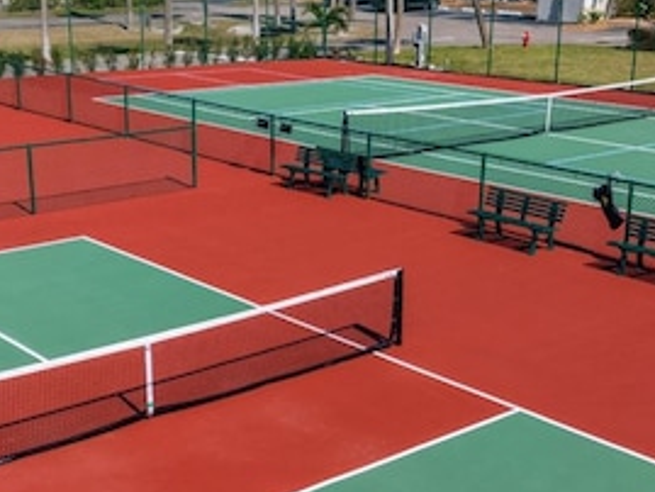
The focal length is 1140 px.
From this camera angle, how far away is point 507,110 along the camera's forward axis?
34528mm

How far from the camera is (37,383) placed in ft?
43.2

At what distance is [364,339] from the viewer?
48.4 ft

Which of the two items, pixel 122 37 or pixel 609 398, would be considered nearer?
pixel 609 398

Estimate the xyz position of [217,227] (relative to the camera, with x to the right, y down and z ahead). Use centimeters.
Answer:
(-199, -33, 2065)

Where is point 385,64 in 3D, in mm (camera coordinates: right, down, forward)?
(2305, -7203, 46103)

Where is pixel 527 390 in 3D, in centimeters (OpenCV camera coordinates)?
(232, 169, 1327)

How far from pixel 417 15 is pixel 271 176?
52.8 m

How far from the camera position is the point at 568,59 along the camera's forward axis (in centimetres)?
4916

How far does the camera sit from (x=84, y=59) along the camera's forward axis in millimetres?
43967

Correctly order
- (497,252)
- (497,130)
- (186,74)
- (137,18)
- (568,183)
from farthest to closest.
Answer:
(137,18), (186,74), (497,130), (568,183), (497,252)

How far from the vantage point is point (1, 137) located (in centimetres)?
2927

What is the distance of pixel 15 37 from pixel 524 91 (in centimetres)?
2643

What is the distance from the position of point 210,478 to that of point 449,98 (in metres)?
27.5

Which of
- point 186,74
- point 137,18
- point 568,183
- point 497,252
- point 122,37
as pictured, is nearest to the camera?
point 497,252

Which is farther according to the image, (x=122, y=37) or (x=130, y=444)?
(x=122, y=37)

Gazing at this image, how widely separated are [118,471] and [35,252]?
8532 mm

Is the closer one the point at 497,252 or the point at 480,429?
the point at 480,429

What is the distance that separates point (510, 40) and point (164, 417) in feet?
165

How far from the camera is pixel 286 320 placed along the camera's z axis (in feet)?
50.6

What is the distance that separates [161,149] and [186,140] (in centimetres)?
183

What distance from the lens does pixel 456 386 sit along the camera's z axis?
43.8 ft

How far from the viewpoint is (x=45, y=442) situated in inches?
456
